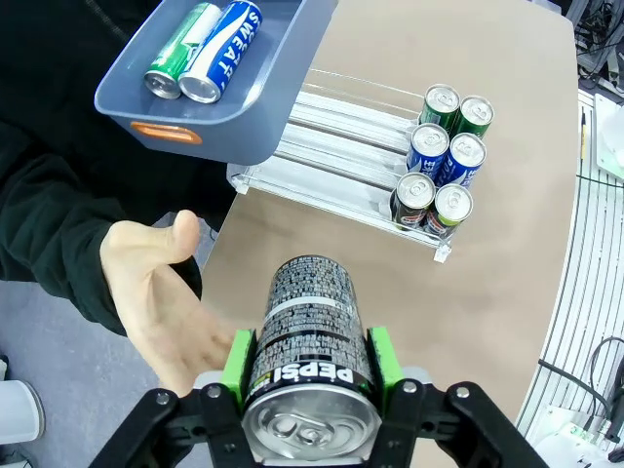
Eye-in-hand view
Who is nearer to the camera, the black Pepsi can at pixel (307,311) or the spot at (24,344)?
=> black Pepsi can at pixel (307,311)
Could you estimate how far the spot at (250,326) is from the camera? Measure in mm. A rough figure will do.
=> 561
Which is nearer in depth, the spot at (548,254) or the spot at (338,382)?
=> spot at (338,382)
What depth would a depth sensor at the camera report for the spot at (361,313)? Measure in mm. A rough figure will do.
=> 541
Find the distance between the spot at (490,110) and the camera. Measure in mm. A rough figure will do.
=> 442
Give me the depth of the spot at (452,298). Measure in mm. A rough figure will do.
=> 524
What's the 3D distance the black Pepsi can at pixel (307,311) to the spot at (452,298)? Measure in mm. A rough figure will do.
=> 454
